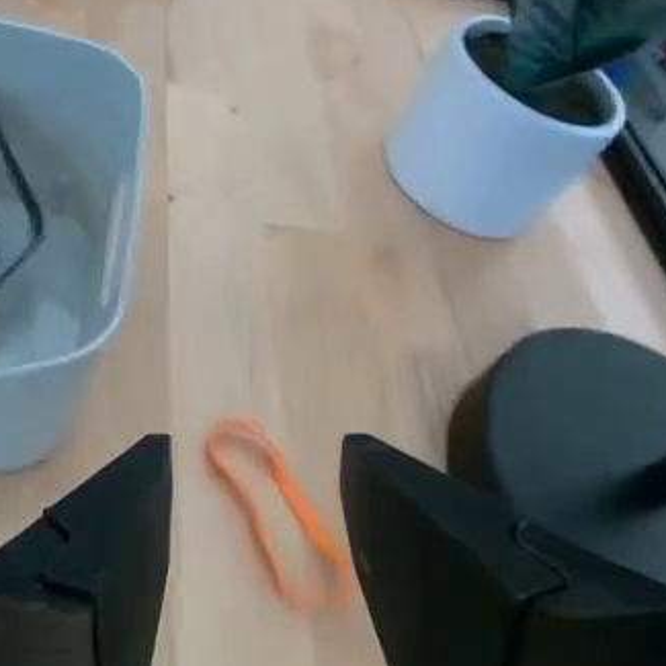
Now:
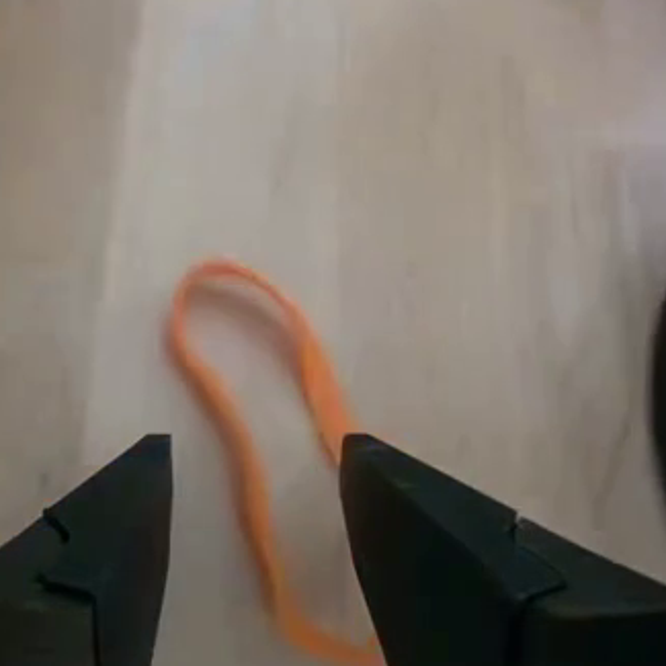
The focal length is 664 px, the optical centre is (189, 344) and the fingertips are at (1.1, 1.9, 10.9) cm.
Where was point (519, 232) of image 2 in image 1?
[374, 397]
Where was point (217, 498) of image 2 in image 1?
[242, 537]
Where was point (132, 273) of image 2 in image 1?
[185, 428]
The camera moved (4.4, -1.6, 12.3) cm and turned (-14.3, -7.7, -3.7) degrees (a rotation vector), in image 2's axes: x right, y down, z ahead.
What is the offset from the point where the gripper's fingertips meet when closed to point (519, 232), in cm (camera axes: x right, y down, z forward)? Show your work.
Match in image 1: (374, 397)
Lens distortion: too large to triangulate
Depth by eye ≈ 14.9 cm
Right of the camera = (x - centre x) · depth / focal length = (519 - 189) · 14.9 / 664 = 7.4 cm
Down from the camera = (y - centre y) · depth / focal length = (232 - 344) · 14.9 / 664 = -2.5 cm
Offset = (right, down, depth) - fingertips = (7.4, -2.5, 14.9) - (1.1, 1.9, 10.9) = (6.3, -4.4, 4.0) cm
Between the fingers? no
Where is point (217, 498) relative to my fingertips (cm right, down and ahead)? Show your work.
Match in image 1: (242, 537)
Lens distortion: small
With the camera's turn undone = (242, 537) rotated by (14.3, 7.7, 3.7) degrees = (323, 374)
Disparity in y = 374 - 498 = -124 px
Pixels from centre = 374 - 344 = 30 px
Depth = (focal length · move down - pixels from centre · move ahead) / disparity = (664 · (-1.6) - 30 · 12.3) / (-124) = (-1062.4 - 369) / (-124) = -1431.4 / (-124) = 11.5 cm
Right of the camera = (x - centre x) · depth / focal length = (217 - 189) · 11.5 / 664 = 0.5 cm
Down from the camera = (y - centre y) · depth / focal length = (498 - 344) · 11.5 / 664 = 2.7 cm
Offset = (right, down, depth) - fingertips = (0.5, 2.7, 11.5) - (1.1, 1.9, 10.9) = (-0.6, 0.8, 0.6) cm
Between the fingers? yes
